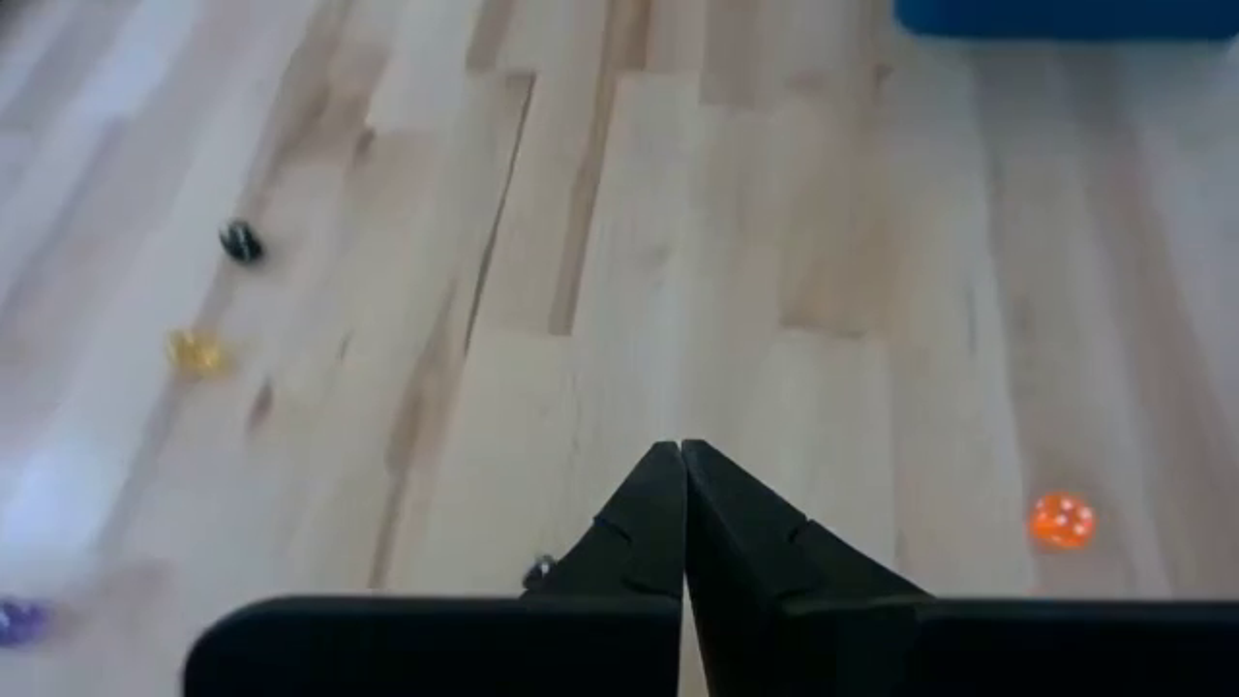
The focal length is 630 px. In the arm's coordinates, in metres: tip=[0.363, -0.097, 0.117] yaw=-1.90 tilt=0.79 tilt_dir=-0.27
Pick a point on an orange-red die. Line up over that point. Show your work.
Orange-red die: pixel (1065, 515)
Spot straight below the gripper: (675, 560)
Gap right in the image ≈ 0.140 m
Gap up in the image ≈ 0.014 m
Image right, in the arm's axes = (cos(yaw), sin(yaw)) = (cos(-1.90), sin(-1.90)) = (-0.323, -0.946)
Image up, in the arm's axes = (-sin(yaw), cos(yaw)) = (0.946, -0.323)
Move = gap right * image right + gap up * image up = 0.140 * (-0.323, -0.946) + 0.014 * (0.946, -0.323) = (-0.032, -0.137) m
Goal = tip + move = (0.363, -0.097) + (-0.032, -0.137) = (0.331, -0.234) m
Length of the move = sqrt((-0.032)^2 + (-0.137)^2) = 0.141 m
Lined up before moving (within 0.02 m)? 0.141 >= 0.02, so no
